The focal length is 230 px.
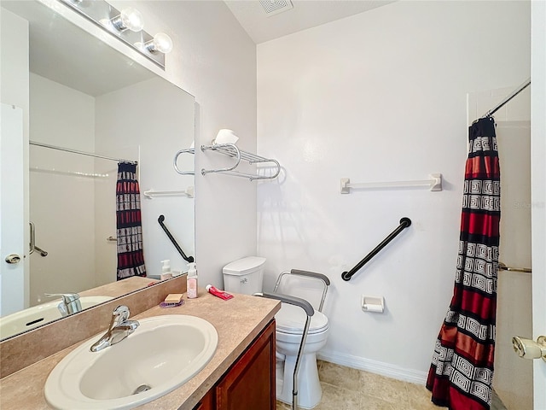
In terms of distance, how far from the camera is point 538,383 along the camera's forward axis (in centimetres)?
53

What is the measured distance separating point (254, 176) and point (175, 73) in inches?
35.5

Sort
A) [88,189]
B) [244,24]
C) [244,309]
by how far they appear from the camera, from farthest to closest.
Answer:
[244,24], [244,309], [88,189]

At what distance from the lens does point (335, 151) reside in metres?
1.83

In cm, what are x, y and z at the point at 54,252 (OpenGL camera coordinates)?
(-74, -16, -78)

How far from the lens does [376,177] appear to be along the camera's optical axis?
1.72 metres

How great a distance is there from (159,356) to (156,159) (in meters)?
0.86

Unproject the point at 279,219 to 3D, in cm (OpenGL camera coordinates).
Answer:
(6, -12, -202)

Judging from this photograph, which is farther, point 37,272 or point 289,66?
point 289,66

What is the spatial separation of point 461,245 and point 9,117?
2097 millimetres

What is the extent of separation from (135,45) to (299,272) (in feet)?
5.53

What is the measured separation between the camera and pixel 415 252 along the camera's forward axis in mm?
1624

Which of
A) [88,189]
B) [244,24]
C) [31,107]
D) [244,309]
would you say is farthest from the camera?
[244,24]

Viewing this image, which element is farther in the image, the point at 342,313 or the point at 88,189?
the point at 342,313

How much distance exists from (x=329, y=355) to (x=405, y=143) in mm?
1731

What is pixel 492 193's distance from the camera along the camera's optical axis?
4.24ft

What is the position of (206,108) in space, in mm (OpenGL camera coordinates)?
(-424, 616, -1479)

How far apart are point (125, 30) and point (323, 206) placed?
5.13ft

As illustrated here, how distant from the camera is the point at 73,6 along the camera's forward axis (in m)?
0.84

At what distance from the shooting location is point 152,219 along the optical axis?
3.73ft

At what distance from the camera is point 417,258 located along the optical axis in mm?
1619

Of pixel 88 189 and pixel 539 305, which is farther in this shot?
pixel 88 189

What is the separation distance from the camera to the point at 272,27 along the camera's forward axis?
1.91 metres
